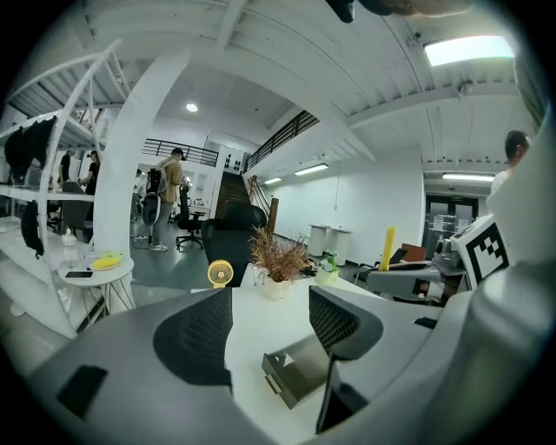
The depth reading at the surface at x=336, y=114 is 1.49 m.
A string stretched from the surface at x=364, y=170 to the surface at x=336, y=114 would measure 1.59 m.
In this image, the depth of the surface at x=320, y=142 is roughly 2.37 m.
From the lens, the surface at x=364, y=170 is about 2.55 m away.
